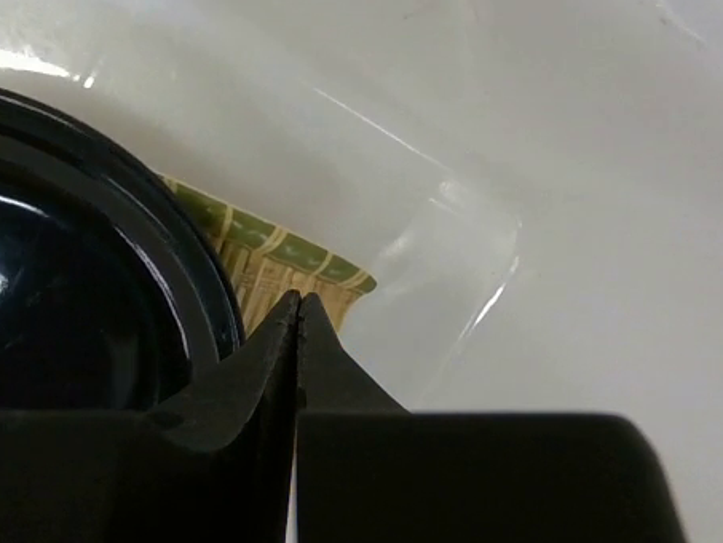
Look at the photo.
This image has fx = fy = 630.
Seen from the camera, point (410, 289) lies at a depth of 231 millimeters.
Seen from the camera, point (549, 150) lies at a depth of 232 millimeters.
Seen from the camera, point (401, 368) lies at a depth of 241 millimeters.
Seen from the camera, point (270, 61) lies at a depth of 187 millimeters.
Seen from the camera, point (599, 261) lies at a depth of 257 millimeters.
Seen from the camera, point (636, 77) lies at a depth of 235 millimeters.
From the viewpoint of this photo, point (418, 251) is 227 millimeters away.
